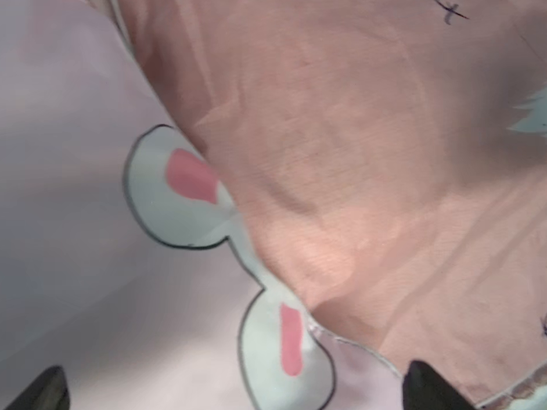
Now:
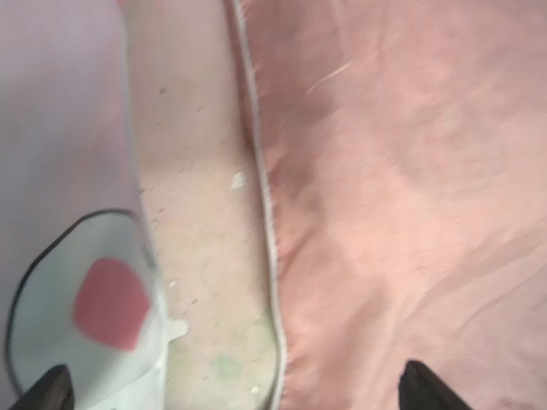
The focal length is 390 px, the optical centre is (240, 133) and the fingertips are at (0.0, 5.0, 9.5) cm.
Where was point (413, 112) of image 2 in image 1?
[277, 140]
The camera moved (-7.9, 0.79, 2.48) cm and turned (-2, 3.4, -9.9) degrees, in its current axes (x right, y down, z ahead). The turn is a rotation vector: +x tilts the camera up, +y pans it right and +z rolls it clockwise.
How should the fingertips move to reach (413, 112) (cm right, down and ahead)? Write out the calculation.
Match in image 1: (277, 140)
Lens distortion: small
Corrected for the turn = (277, 140) rotated by (2, -3.4, 9.9) degrees = (253, 131)
Disparity in x = 253 − 413 = -160 px
Pixels from centre = 253 − 240 = 13 px
Depth = (focal length × move right − pixels from centre × move ahead) ÷ disparity = (390 × (-7.9) − 13 × 2.48) ÷ (-160) = (-3081 − 32.24) ÷ (-160) = -3113.24 ÷ (-160) = 19.5 cm
Right of the camera = (x − centre x) × depth ÷ focal length = (413 − 240) × 19.5 ÷ 390 = 8.7 cm
Down from the camera = (y − centre y) × depth ÷ focal length = (112 − 133) × 19.5 ÷ 390 = -1.1 cm
Offset = (right, down, depth) − fingertips = (8.7, -1.1, 19.5) − (0.0, 5.0, 9.5) = (8.7, -6.1, 10.0) cm
Between the fingers? no
